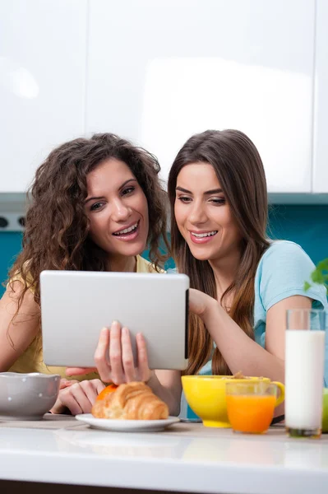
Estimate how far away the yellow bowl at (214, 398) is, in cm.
117.2
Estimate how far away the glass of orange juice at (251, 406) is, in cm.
108.0
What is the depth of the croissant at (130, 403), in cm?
110.0
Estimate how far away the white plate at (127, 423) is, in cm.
106.5
